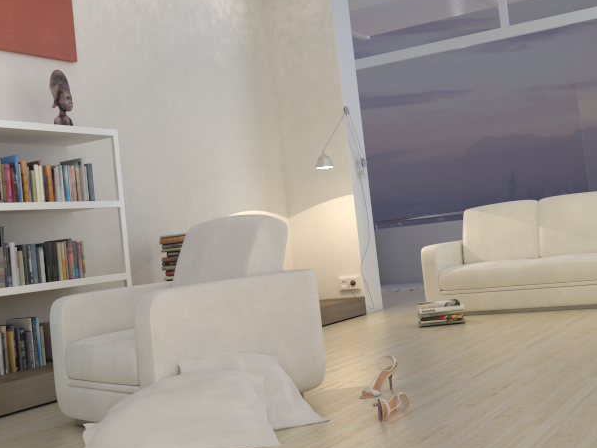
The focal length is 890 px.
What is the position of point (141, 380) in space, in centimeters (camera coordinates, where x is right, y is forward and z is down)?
(-61, 345, 60)

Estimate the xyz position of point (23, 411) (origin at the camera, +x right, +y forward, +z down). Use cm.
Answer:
(-140, 456, 95)

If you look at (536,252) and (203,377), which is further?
(536,252)

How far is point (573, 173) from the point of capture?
50.0ft

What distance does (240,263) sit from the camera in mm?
3922

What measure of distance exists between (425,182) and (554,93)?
2816 mm

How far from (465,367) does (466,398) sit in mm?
802

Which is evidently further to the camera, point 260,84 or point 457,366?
point 260,84

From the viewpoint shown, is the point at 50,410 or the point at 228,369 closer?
the point at 228,369

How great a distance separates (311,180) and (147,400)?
5.15 metres

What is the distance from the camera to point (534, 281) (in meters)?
6.66

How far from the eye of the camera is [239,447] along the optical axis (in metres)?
3.14

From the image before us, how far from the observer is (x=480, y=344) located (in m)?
5.21

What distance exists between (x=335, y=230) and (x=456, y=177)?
7187mm

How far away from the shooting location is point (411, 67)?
1484 centimetres

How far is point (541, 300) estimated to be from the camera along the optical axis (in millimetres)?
6645

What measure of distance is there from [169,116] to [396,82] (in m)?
8.38

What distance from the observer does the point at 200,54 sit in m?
7.42

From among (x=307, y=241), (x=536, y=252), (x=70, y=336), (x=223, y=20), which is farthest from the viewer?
(x=307, y=241)

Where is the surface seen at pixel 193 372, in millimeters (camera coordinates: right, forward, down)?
(-397, 3386, 561)

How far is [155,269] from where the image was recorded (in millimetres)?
6640

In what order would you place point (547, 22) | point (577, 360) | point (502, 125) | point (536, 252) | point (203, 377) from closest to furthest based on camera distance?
1. point (203, 377)
2. point (577, 360)
3. point (536, 252)
4. point (547, 22)
5. point (502, 125)

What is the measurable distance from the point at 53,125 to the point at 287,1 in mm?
3673
